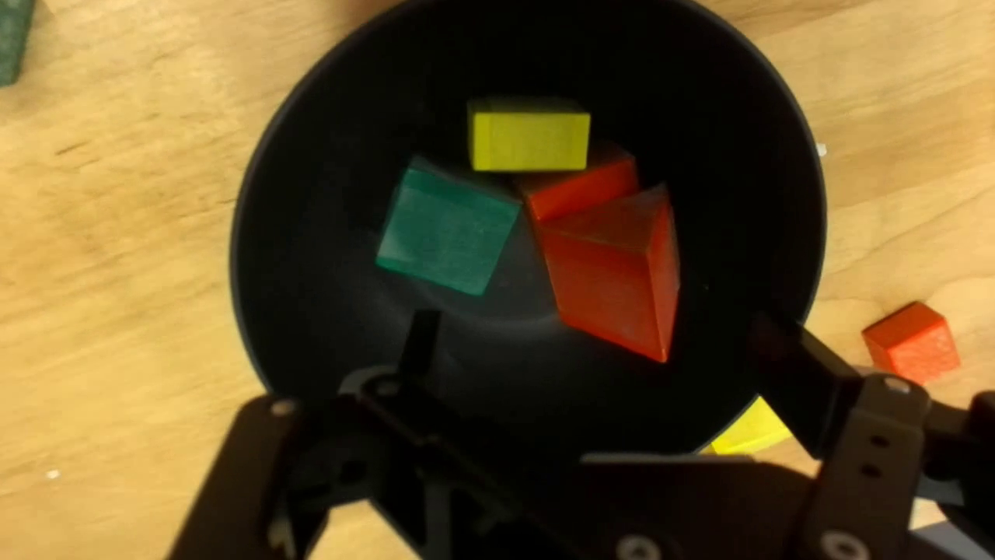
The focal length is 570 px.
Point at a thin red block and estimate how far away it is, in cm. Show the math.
Position in the image: (910, 339)
Opposite edges: (895, 313), (929, 380)
Apparent size = sqrt((929 - 895)^2 + (380 - 313)^2) = 75 px
Physical size ≈ 3.5 cm
Distance = focal length * physical size / apparent size = 570 * 3.5 / 75 = 26.6 cm
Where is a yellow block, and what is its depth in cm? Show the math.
Position in the image: (530, 131)
Opposite edges: (469, 134), (588, 134)
Apparent size = 588 - 469 = 119 px
Physical size ≈ 3.7 cm
Distance = focal length * physical size / apparent size = 570 * 3.7 / 119 = 17.7 cm
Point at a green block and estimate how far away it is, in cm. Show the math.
Position in the image: (454, 211)
Opposite edges: (391, 209), (504, 243)
Apparent size = sqrt((504 - 391)^2 + (243 - 209)^2) = 118 px
Physical size ≈ 3.9 cm
Distance = focal length * physical size / apparent size = 570 * 3.9 / 118 = 18.8 cm
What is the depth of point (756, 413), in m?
0.240
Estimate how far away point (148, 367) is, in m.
0.240
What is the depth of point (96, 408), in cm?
24.6
